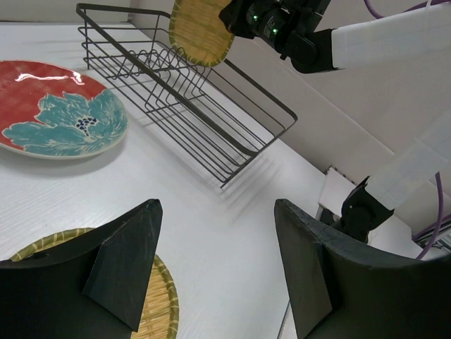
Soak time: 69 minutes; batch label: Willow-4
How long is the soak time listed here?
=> The soak time is 69 minutes.
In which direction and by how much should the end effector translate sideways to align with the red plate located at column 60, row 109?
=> Left: 9.9 inches.
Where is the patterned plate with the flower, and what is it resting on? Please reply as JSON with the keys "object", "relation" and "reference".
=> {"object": "flower plate", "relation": "on", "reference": "white surface"}
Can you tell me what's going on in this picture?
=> Seen from a robot's gripper, plates lie on a white surface while another robot arm holds a round yellowish plate over a black wire rack.
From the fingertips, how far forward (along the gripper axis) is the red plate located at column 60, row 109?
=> 10.3 inches.
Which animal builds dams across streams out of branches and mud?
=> The beaver
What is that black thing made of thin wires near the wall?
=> It looks like a dish rack.
